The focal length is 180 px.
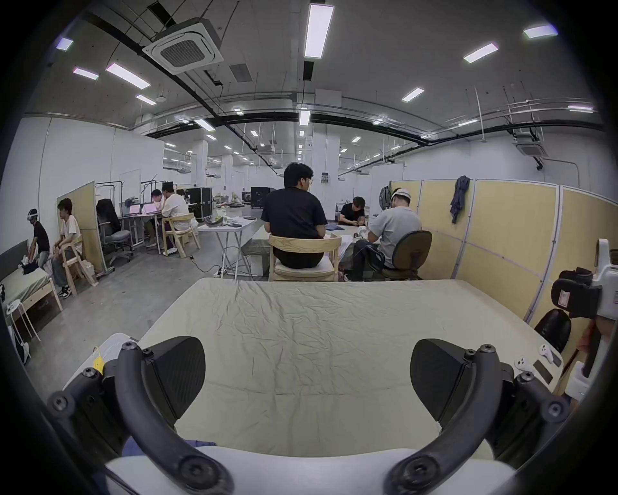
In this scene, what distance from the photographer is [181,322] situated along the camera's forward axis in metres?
0.620

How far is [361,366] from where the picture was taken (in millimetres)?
514

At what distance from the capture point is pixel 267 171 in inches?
303.21

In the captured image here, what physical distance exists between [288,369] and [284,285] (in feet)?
1.890

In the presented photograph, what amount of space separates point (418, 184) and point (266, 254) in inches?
92.80

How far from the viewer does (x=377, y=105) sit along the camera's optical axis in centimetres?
575.1

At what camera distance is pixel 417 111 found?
5412 millimetres

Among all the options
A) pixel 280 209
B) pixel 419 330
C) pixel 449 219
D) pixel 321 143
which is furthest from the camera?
pixel 321 143

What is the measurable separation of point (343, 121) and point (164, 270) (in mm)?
6369

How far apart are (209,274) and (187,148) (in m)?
7.229

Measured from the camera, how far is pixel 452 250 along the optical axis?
5.387 ft

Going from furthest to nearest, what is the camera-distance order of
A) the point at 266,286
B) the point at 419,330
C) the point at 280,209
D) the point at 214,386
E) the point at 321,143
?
the point at 321,143, the point at 280,209, the point at 266,286, the point at 419,330, the point at 214,386

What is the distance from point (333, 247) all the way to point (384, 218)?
24.06 inches

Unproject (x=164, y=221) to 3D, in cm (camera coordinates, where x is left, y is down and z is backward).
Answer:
(237.8, -45.0, -238.4)

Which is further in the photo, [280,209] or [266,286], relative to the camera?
[280,209]

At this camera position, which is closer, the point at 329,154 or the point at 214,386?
the point at 214,386

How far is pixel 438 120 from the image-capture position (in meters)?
5.448

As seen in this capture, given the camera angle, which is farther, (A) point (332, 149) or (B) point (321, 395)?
(A) point (332, 149)

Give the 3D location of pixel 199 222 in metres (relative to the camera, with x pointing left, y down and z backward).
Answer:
(3.932, -0.941, -5.744)

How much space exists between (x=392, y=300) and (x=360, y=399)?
2.058 ft

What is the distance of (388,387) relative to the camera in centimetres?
42.0

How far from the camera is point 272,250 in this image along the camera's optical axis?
1399 mm

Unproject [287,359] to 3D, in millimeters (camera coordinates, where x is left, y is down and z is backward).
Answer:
(71, 371, -538)
